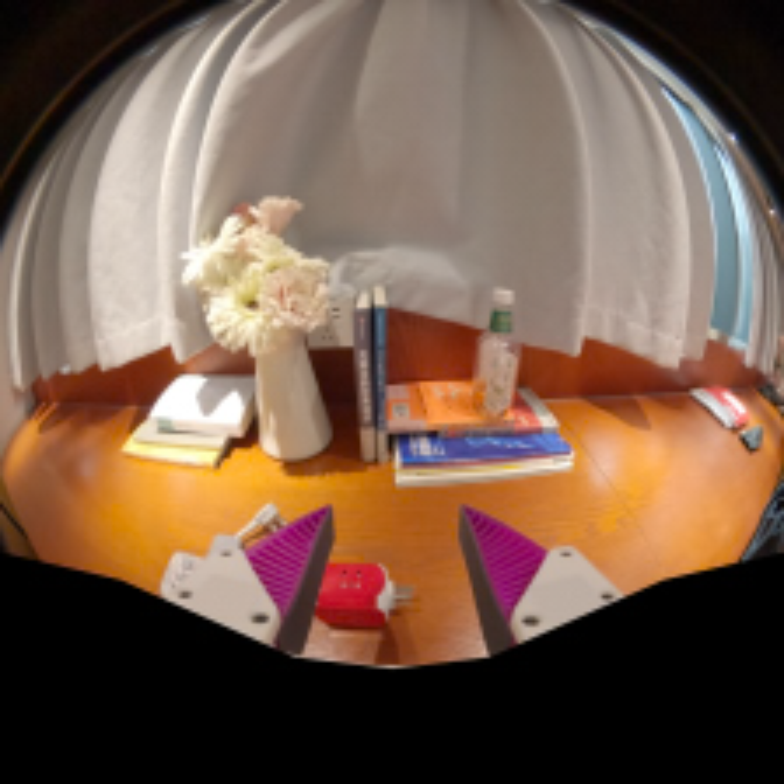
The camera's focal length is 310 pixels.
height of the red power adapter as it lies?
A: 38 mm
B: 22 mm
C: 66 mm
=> C
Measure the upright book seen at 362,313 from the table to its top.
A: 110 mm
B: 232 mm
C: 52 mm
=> B
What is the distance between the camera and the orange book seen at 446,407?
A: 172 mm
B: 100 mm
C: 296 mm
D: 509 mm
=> D
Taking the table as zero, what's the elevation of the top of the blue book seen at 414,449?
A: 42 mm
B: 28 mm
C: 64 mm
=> B
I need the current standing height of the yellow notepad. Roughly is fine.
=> 22 mm
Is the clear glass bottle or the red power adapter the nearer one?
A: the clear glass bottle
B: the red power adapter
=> B
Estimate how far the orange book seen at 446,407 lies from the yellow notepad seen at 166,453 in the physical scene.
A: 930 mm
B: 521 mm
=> B
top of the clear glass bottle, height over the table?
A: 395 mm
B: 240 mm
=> B
